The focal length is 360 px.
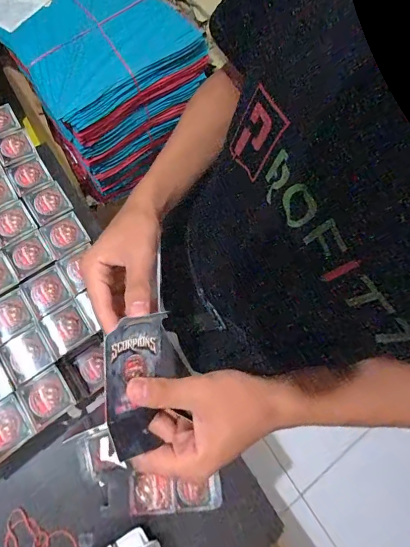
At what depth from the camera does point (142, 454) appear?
0.308 m

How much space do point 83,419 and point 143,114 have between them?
63.2 centimetres

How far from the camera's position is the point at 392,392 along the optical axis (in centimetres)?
37.1

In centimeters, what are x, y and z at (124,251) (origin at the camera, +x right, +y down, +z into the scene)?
(-8.0, -2.4, 34.1)

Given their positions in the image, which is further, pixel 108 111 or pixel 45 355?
pixel 108 111

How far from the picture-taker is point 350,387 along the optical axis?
366mm

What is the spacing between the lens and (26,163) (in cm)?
53.8

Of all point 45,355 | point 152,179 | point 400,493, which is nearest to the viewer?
point 152,179

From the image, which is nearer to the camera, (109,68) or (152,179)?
(152,179)

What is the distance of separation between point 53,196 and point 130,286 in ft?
0.985

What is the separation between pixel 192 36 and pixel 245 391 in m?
0.727

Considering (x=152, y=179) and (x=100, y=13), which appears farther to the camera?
(x=100, y=13)

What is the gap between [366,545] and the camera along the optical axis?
140.4cm

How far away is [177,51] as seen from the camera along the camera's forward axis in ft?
2.341

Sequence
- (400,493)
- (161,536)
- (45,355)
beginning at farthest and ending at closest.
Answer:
1. (400,493)
2. (161,536)
3. (45,355)

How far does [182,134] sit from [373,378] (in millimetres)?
312

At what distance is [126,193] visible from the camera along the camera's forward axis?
102.7 cm

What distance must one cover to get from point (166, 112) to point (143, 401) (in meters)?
0.726

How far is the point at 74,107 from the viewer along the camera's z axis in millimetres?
662

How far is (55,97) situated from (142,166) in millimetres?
378

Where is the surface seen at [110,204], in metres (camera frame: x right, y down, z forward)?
(-0.276, -0.202, 0.984)

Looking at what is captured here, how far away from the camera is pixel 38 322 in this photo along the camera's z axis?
500 mm

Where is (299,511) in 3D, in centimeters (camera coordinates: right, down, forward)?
(28.2, 75.2, 143.2)
